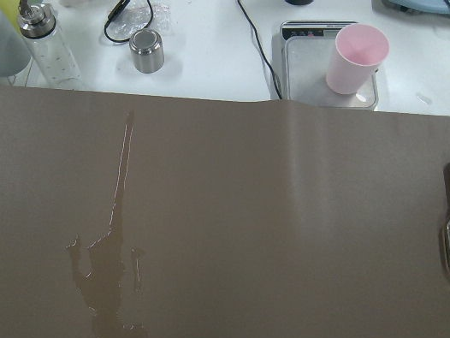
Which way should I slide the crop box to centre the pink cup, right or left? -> right
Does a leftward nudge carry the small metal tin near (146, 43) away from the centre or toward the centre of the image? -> away from the centre
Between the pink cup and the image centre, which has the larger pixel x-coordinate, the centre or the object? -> the object
